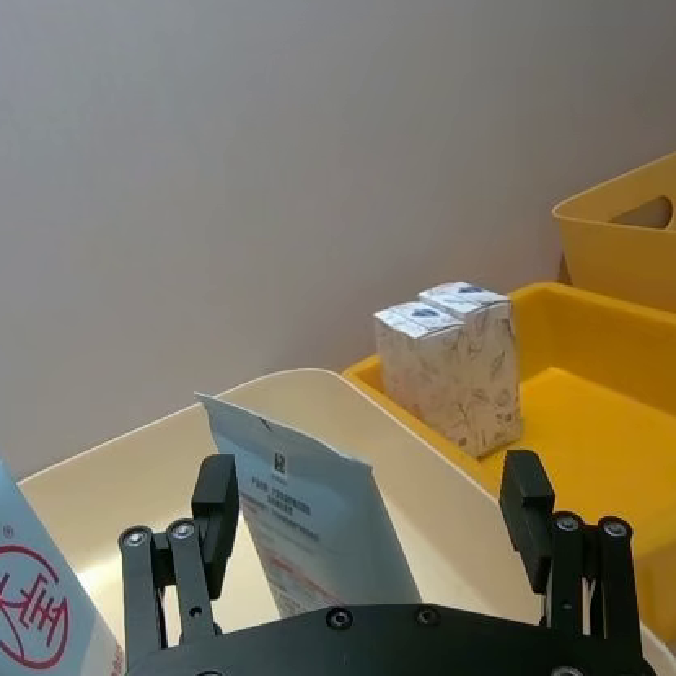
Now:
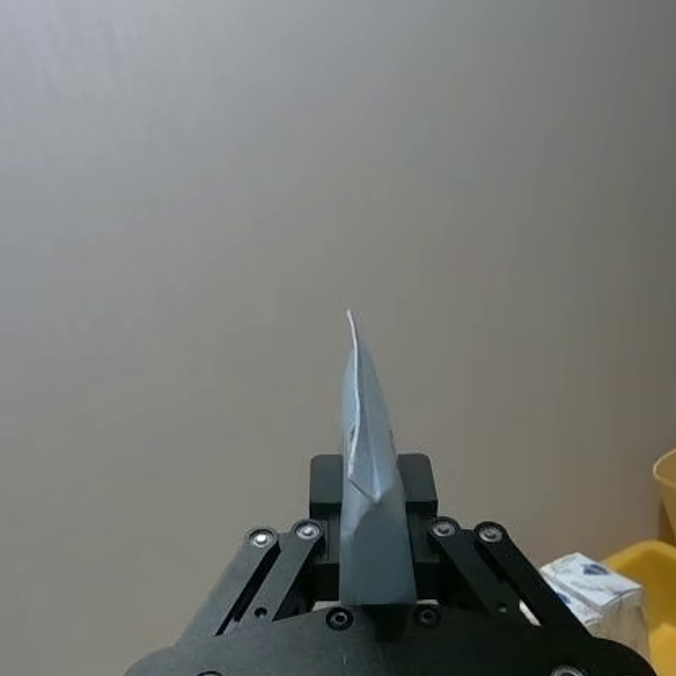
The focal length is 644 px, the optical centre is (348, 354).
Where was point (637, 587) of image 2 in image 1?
[506, 299]
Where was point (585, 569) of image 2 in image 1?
[461, 290]
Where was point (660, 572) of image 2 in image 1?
[549, 309]
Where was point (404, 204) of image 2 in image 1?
out of view
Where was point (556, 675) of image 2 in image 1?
on the gripper
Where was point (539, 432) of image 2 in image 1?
[429, 158]
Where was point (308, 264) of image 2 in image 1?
out of view
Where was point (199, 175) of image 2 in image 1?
out of view
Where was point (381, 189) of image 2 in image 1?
out of view
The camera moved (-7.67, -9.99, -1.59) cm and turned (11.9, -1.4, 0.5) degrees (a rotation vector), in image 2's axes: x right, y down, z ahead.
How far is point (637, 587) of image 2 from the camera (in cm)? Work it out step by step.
Same point in image 1: (506, 299)
Lens distortion: small
Corrected for the turn = (506, 299) rotated by (-11.9, 1.4, -0.5) degrees = (524, 432)
Parallax in y = 432 − 587 = -155 px
Pixels from centre = 432 − 354 = 78 px
Depth = (focal length × move down − pixels from centre × move ahead) / parallax = (644 × (-9.99) − 78 × (-1.59)) / (-155) = (-6433.56 − (-124.02)) / (-155) = -6309.54 / (-155) = 40.7 cm
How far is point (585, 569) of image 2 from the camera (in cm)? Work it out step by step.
Same point in image 1: (461, 290)
Lens distortion: small
Corrected for the turn = (461, 290) rotated by (-11.9, 1.4, -0.5) degrees = (477, 423)
Parallax in y = 423 − 569 = -146 px
Pixels from centre = 423 − 354 = 69 px
Depth = (focal length × move down − pixels from centre × move ahead) / parallax = (644 × (-9.99) − 69 × (-1.59)) / (-146) = (-6433.56 − (-109.71)) / (-146) = -6323.85 / (-146) = 43.3 cm
